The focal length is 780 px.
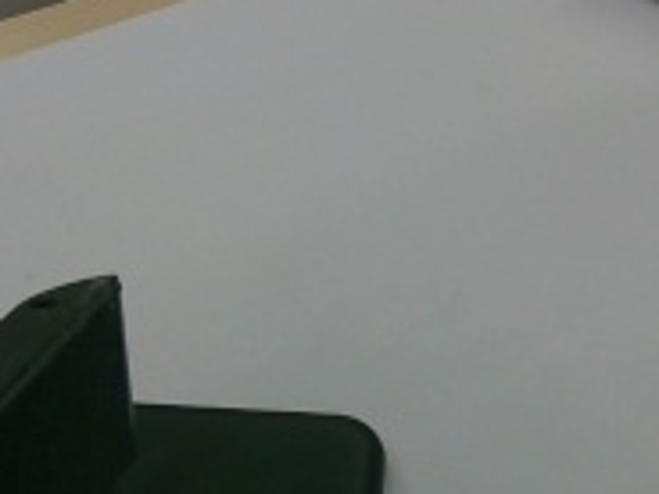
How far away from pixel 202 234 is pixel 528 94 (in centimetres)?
15.8

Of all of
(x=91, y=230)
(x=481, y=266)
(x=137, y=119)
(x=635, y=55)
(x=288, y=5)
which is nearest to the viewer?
(x=481, y=266)

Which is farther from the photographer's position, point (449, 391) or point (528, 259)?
point (528, 259)

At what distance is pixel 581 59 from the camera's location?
36.0 cm

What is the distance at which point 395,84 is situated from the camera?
0.35 metres

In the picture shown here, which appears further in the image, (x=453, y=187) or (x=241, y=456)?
(x=453, y=187)

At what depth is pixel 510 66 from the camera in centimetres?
35.9

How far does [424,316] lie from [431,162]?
83 millimetres

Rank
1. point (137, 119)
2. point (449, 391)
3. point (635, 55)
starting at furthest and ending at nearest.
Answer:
point (635, 55) > point (137, 119) > point (449, 391)

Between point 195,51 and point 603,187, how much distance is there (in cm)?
20.7

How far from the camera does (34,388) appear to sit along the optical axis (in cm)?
6.8

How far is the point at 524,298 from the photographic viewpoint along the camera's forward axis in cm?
24.4

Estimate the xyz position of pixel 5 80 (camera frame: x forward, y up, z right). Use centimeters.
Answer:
(37.1, 7.8, -15.1)

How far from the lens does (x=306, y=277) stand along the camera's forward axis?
0.26 m

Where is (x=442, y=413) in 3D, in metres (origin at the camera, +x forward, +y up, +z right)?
(0.212, -0.046, 0.031)

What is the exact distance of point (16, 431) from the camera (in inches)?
2.55

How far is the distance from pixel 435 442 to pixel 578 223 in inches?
4.22

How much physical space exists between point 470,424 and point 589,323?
54 millimetres

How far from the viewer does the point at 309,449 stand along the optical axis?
19.8 centimetres

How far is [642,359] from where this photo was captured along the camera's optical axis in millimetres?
223

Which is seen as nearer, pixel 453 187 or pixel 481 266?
pixel 481 266

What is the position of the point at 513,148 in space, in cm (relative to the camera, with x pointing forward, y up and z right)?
(30.8, 3.9, 7.4)

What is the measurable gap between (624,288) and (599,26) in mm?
190
